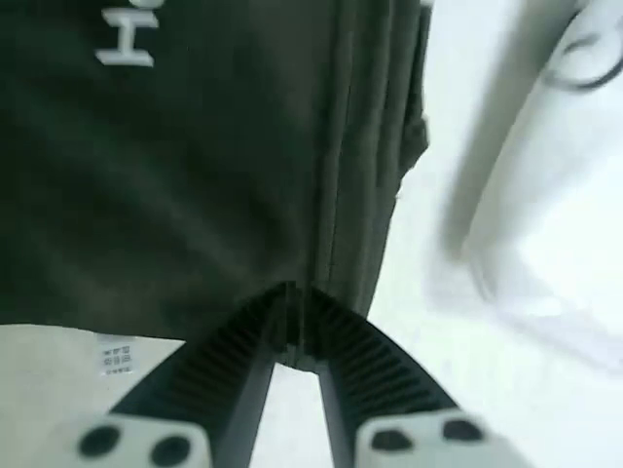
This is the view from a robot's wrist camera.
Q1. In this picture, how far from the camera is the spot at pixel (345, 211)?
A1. Approximately 162 mm

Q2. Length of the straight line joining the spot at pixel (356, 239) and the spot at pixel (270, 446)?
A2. Approximately 98 mm

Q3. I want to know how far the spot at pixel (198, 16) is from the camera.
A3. Approximately 146 mm

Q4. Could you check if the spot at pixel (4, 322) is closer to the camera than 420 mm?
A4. Yep

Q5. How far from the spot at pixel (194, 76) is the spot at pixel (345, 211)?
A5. Approximately 70 mm

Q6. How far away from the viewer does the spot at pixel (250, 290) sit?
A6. Approximately 169 mm

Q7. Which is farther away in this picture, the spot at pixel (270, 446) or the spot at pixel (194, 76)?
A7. The spot at pixel (270, 446)

